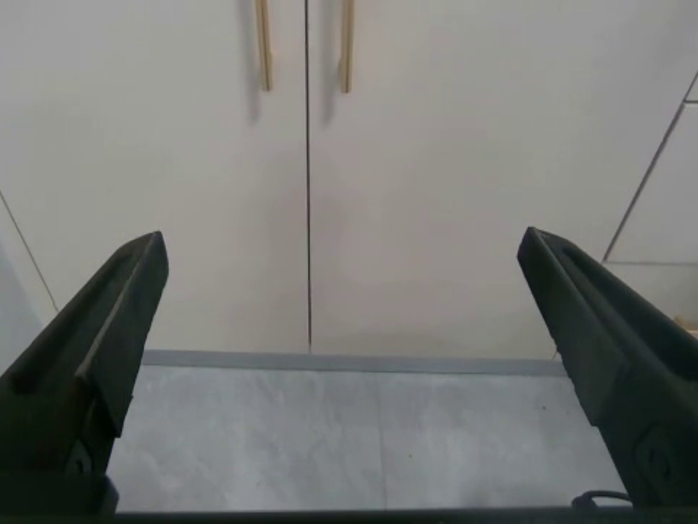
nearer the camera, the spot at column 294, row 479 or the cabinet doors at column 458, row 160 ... The cabinet doors at column 458, row 160.
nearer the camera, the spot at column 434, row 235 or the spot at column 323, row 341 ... The spot at column 434, row 235.
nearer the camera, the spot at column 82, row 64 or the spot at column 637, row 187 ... The spot at column 82, row 64.
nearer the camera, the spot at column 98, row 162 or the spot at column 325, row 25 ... The spot at column 325, row 25.
